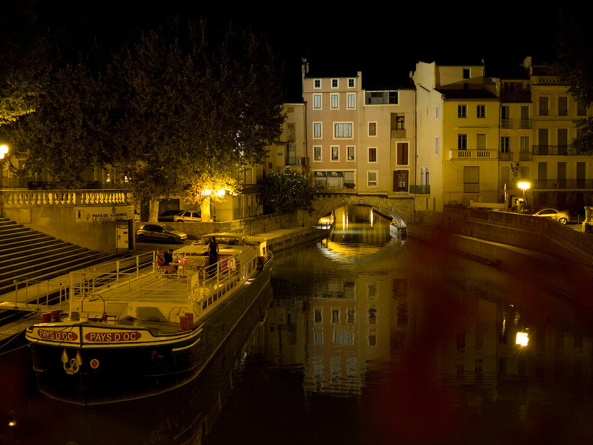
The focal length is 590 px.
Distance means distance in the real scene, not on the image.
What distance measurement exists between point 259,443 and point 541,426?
5.92 meters

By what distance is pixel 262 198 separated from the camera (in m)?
53.4

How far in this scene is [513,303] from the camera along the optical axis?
25500mm

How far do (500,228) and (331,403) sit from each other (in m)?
28.1

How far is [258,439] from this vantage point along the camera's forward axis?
460 inches

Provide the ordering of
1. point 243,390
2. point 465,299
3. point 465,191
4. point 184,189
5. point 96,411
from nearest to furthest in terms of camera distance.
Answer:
point 96,411 < point 243,390 < point 465,299 < point 184,189 < point 465,191

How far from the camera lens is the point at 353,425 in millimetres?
12386

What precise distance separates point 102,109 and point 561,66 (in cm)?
2472

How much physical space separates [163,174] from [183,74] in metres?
6.39

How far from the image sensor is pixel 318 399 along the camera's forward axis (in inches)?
544

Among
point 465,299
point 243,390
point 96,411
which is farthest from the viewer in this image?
point 465,299

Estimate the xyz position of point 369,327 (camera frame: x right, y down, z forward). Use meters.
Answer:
(2.63, 3.76, 21.29)

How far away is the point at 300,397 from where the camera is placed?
45.8 ft

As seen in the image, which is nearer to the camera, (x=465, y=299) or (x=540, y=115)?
(x=465, y=299)

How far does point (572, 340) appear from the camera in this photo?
63.7 feet

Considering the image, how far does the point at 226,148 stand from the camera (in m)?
38.4

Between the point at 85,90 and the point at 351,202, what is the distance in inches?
1215

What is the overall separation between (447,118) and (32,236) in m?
36.4

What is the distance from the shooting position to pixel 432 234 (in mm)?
49893

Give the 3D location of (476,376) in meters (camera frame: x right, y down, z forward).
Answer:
(4.73, 4.05, 15.64)

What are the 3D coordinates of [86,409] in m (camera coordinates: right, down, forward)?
(-4.37, 3.88, 12.24)

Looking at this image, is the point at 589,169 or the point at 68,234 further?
the point at 589,169
